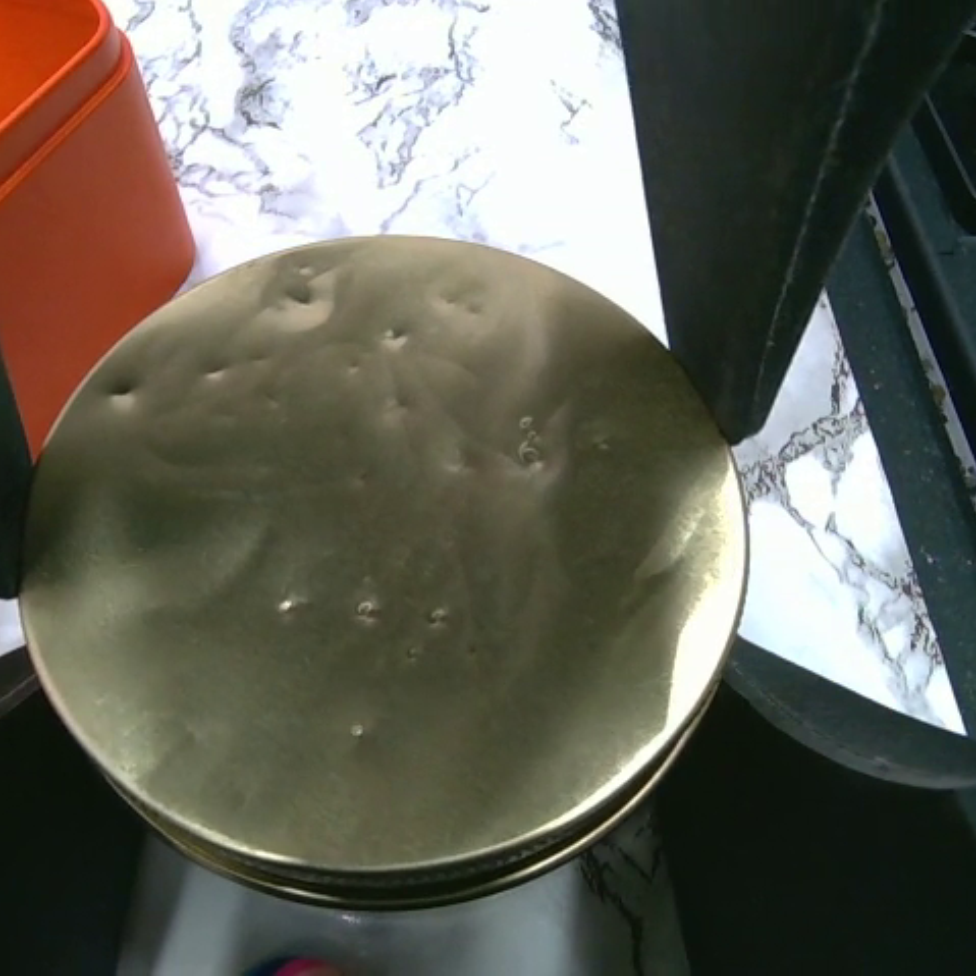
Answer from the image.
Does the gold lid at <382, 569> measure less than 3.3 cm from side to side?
No

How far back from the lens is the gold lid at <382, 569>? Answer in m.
0.084 m

